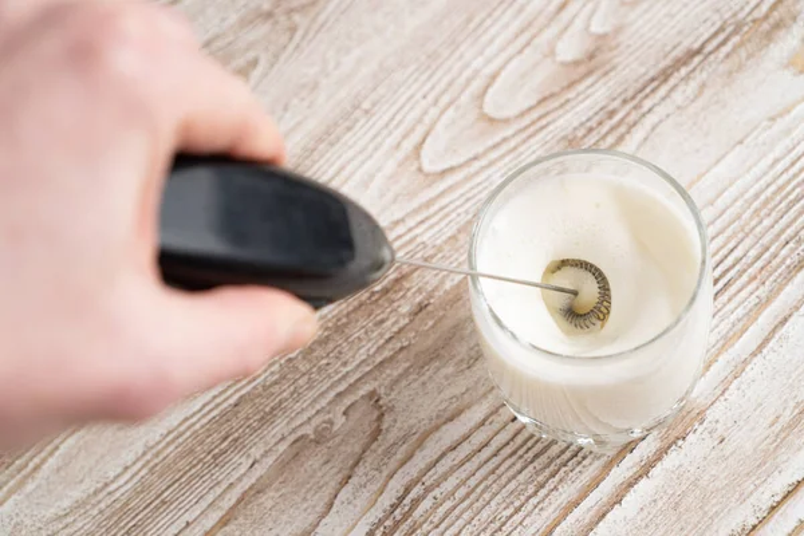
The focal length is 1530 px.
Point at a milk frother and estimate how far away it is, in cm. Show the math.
Position in the image: (272, 232)
Endpoints: (164, 212), (574, 292)
Size in pixels = √((574 - 164)² + (292 - 212)²) = 418 px
Real size ≈ 11.0 cm
Distance = focal length × real size / size in pixels = 1530 × 11.0 / 418 = 40.3 cm
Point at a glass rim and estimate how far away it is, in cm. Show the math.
Position in the image: (590, 152)
Endpoints: (469, 243), (708, 248)
Size in pixels = √((708 - 469)² + (248 - 243)²) = 239 px
Real size ≈ 7.7 cm
Distance = focal length × real size / size in pixels = 1530 × 7.7 / 239 = 49.3 cm
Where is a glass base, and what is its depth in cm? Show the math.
Position in the image: (592, 440)
Endpoints: (511, 412), (673, 416)
Size in pixels = √((673 - 511)² + (416 - 412)²) = 162 px
Real size ≈ 5.6 cm
Distance = focal length × real size / size in pixels = 1530 × 5.6 / 162 = 52.9 cm
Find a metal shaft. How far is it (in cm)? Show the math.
Position in the image: (485, 275)
Endpoints: (397, 260), (576, 292)
Size in pixels = √((576 - 397)² + (292 - 260)²) = 182 px
Real size ≈ 5.7 cm
Distance = focal length × real size / size in pixels = 1530 × 5.7 / 182 = 47.9 cm
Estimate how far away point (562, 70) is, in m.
0.57
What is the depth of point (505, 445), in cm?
54.3
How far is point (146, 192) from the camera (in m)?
0.38
